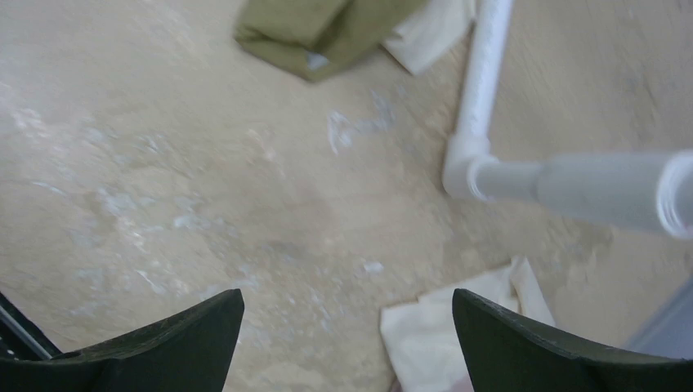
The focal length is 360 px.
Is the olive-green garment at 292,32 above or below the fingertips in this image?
above

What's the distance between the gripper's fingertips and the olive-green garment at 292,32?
roughly 17.9 centimetres

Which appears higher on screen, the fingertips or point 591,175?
point 591,175

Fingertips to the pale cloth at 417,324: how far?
roughly 17.9 centimetres

